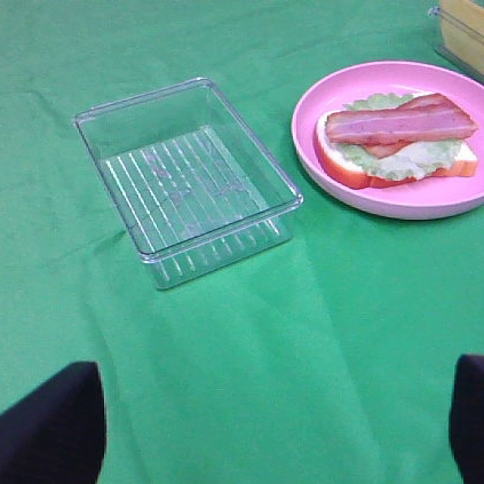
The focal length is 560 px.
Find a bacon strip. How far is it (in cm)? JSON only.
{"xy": [431, 117], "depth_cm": 51.9}
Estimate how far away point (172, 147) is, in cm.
55.0
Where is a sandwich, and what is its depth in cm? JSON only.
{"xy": [388, 140], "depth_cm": 50.5}
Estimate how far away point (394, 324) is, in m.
0.418
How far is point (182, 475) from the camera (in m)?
0.348
